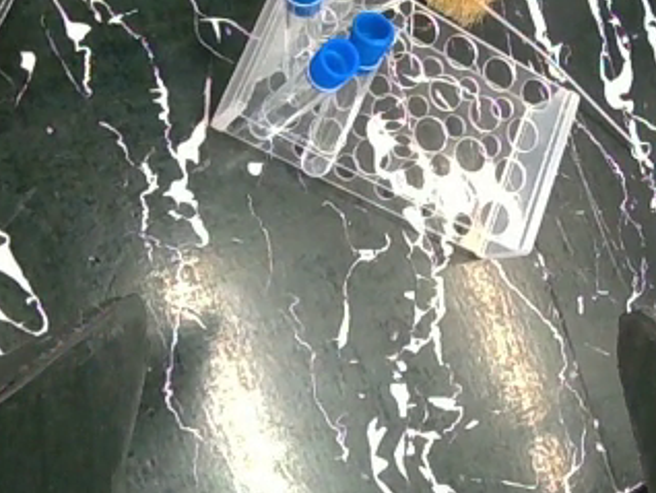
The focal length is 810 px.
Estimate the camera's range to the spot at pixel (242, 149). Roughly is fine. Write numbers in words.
Thirty-two centimetres.
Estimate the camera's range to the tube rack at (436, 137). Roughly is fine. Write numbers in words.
Thirty-four centimetres.
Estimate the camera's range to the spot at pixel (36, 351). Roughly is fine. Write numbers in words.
Twelve centimetres.
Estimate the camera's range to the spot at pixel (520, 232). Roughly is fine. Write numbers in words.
Thirty-two centimetres.
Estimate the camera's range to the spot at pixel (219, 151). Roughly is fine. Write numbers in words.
Thirty-two centimetres.
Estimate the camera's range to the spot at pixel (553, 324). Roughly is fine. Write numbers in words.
Thirty-six centimetres.
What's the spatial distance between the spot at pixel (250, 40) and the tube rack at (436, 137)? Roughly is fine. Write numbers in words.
Nine centimetres.
